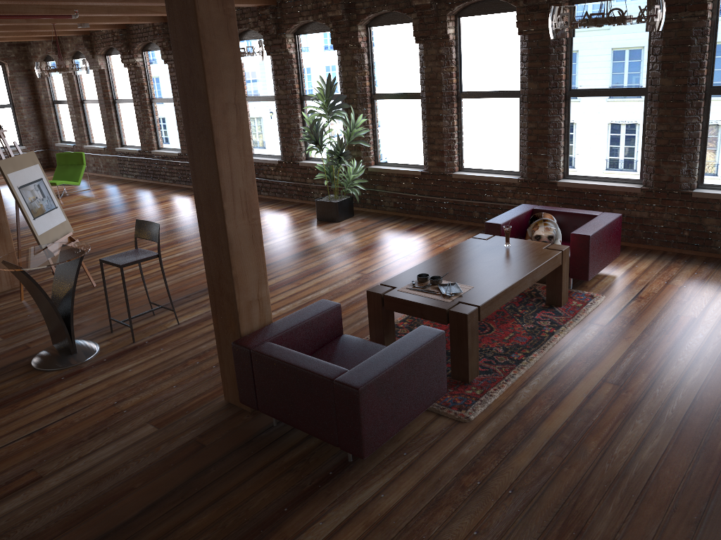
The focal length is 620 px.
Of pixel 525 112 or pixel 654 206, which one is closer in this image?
pixel 654 206

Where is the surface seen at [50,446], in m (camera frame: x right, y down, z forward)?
(-2.02, 1.34, 4.06)

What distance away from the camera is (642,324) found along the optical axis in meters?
5.16

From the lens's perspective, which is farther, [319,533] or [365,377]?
[365,377]

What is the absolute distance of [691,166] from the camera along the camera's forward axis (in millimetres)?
6525

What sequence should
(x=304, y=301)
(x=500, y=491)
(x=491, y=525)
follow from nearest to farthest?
(x=491, y=525)
(x=500, y=491)
(x=304, y=301)

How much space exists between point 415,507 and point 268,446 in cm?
106

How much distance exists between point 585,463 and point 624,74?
15.8 ft

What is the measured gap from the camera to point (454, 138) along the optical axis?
832 centimetres

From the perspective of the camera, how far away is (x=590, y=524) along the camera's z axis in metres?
3.08

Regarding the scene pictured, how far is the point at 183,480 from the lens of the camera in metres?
3.63

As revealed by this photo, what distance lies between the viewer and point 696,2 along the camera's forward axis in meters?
6.03

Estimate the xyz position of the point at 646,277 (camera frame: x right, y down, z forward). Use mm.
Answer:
(2817, 357, 6154)

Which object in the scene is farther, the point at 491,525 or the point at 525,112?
the point at 525,112

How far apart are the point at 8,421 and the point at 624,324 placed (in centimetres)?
478

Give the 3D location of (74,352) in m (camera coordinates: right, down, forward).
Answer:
(-2.39, 0.94, 5.23)

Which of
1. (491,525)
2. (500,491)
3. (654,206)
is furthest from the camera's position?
(654,206)

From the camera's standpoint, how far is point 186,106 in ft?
12.5

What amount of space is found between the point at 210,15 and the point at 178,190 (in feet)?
29.9

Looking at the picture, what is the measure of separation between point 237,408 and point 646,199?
16.4ft

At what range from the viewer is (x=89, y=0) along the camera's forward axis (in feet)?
24.3

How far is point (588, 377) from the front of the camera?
14.5 ft

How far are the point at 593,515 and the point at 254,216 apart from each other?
259 cm
